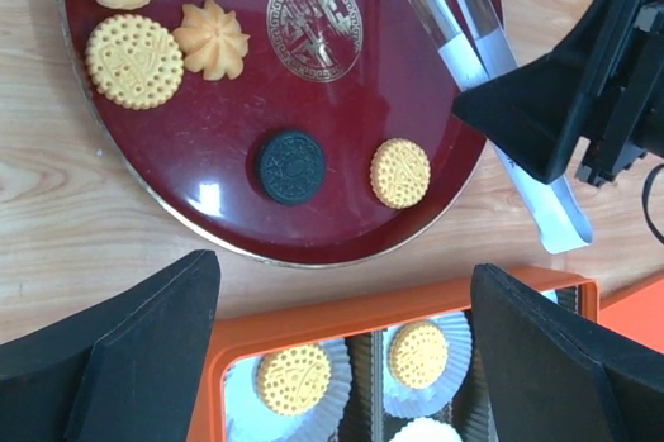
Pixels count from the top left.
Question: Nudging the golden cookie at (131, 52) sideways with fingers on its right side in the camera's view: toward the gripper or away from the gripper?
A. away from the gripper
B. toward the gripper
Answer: A

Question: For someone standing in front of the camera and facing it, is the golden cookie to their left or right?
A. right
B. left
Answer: A

